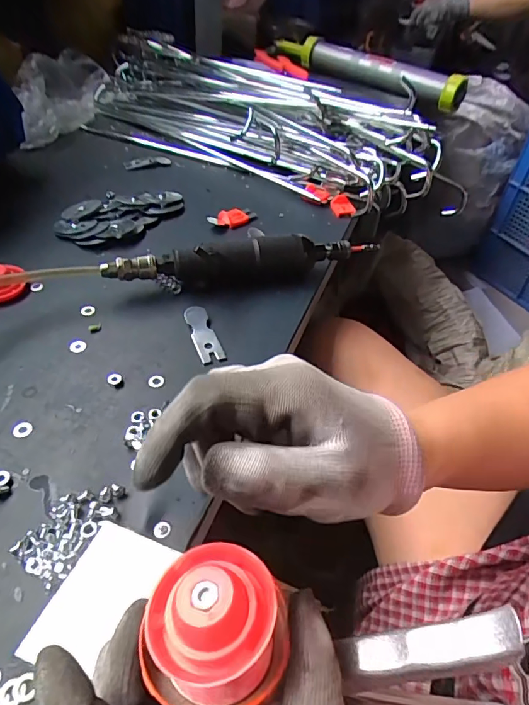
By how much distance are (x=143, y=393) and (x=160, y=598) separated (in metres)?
0.189

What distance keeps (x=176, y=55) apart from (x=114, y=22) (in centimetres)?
34.6

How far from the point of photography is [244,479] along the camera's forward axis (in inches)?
6.40

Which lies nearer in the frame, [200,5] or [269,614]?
[269,614]

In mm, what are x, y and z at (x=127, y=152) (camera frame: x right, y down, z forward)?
(-202, -295, 671)

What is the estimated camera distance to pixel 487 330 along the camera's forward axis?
1414 millimetres

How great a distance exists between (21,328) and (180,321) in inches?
5.37

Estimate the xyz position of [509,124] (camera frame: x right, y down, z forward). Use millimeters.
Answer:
(646, -599, 1200)

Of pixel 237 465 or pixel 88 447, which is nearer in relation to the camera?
pixel 237 465

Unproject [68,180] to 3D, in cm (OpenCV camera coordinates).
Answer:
(-25.8, -22.5, 59.8)

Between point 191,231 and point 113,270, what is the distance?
0.147m

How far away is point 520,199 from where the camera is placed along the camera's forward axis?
127.2cm

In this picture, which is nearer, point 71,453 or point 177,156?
point 71,453

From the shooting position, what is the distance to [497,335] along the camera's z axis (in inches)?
55.50

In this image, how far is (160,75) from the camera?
2.669ft

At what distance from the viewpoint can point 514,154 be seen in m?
1.239

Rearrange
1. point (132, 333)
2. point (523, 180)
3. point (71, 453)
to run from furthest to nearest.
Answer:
point (523, 180), point (132, 333), point (71, 453)

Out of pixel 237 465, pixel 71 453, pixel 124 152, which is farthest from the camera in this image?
pixel 124 152

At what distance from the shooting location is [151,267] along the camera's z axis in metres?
0.420

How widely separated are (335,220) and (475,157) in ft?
3.068

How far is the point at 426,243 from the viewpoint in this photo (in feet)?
4.555

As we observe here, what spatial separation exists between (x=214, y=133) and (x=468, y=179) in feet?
2.808

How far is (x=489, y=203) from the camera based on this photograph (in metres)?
1.318
